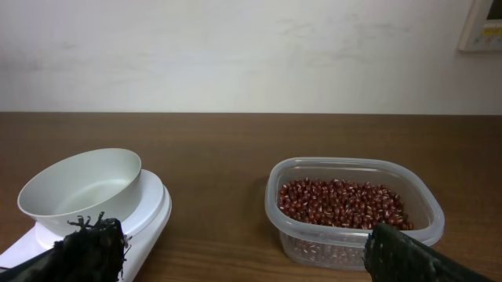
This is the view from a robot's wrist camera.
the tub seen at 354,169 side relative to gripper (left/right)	right
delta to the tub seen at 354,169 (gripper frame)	0.12 m right, 0.09 m down, 0.19 m forward
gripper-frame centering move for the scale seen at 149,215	0.11 m left, 0.13 m down
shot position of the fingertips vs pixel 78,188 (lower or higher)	lower
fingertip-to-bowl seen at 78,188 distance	0.32 m
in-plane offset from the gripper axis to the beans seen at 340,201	0.10 m right, 0.11 m down
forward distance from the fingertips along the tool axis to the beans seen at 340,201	0.15 m
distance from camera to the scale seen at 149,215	0.29 m
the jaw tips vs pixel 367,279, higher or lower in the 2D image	higher
